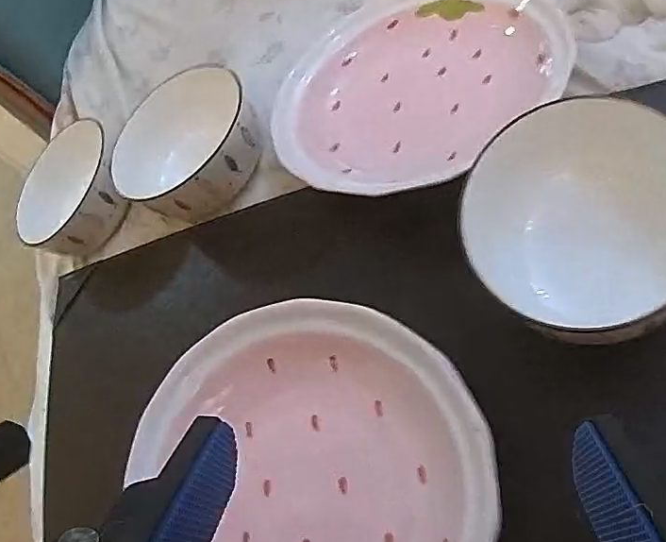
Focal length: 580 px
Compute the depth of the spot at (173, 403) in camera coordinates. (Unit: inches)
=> 11.8 inches
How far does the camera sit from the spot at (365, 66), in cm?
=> 39.7 centimetres
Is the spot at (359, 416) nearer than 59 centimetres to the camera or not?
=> yes
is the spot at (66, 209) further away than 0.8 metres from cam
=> no
